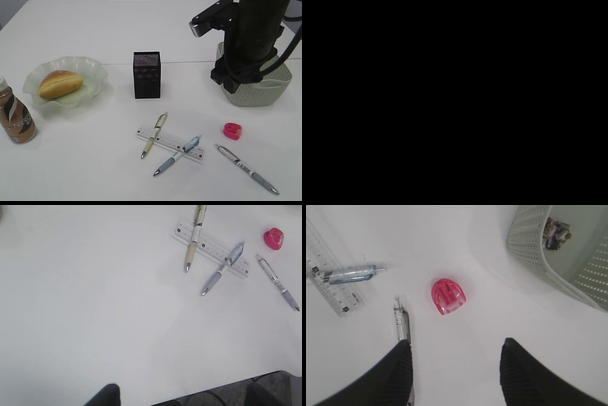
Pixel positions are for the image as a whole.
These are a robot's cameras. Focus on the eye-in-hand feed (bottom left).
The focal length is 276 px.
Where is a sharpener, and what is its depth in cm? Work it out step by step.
Location: (274, 237)
Edges: (263, 239), (283, 239)
Apparent size = 283 - 263 = 20 px
True size ≈ 4.2 cm
Depth = focal length × true size / apparent size = 276 × 4.2 / 20 = 58.0 cm
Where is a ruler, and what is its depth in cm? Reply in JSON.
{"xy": [214, 249], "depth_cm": 50.6}
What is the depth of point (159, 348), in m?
0.43
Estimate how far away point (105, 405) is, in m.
0.10
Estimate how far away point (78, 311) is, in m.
0.38
